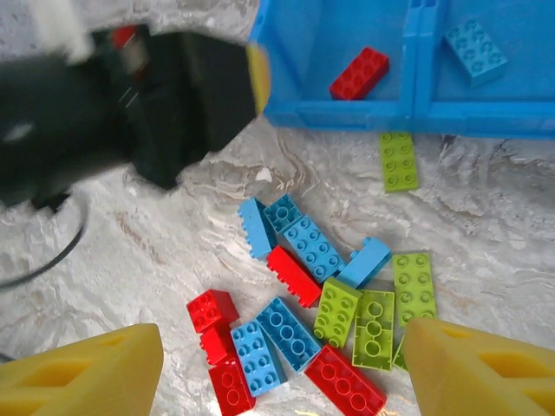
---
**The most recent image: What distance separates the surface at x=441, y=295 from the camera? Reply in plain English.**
In camera coordinates, the surface at x=441, y=295 has a depth of 295mm.

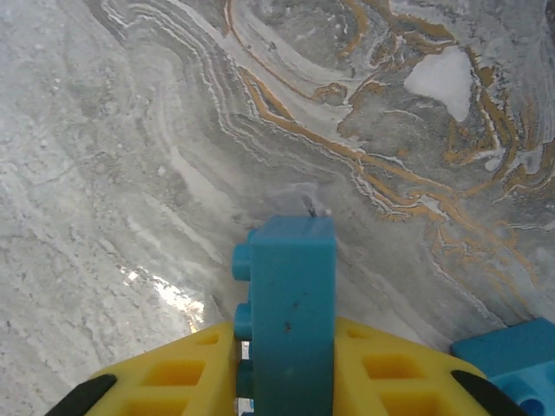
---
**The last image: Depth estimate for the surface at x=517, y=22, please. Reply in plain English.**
The depth of the surface at x=517, y=22 is 97mm.

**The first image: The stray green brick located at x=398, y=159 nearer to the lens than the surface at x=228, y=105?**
No

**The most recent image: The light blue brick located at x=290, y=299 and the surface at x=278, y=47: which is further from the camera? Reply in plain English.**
Between the surface at x=278, y=47 and the light blue brick located at x=290, y=299, the one that lies farther from the camera is the surface at x=278, y=47.

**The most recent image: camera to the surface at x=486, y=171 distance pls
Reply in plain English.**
Looking through the camera, the surface at x=486, y=171 is about 103mm away.

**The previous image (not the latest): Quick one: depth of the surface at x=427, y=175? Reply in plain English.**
The distance from the camera to the surface at x=427, y=175 is 330mm.

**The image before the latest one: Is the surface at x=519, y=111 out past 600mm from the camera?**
No

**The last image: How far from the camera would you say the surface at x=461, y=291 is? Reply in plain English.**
The range from the camera to the surface at x=461, y=291 is 109mm.

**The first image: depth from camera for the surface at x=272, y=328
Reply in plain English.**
The z-distance from the camera to the surface at x=272, y=328 is 324mm.

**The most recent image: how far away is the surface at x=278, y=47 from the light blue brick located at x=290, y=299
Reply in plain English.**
The 3D distance between the light blue brick located at x=290, y=299 and the surface at x=278, y=47 comes to 72mm.

